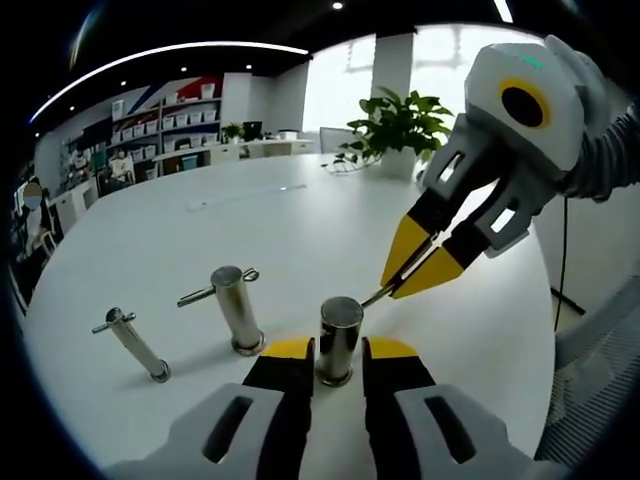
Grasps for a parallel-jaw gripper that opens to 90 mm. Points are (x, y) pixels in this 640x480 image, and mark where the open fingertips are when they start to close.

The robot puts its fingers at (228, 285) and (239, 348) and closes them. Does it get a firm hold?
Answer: Yes

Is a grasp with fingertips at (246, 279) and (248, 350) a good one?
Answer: Yes

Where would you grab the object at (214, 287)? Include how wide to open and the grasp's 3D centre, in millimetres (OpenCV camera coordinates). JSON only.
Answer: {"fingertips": [[211, 306], [266, 321]], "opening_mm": 41, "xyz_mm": [-61, 44, 119]}

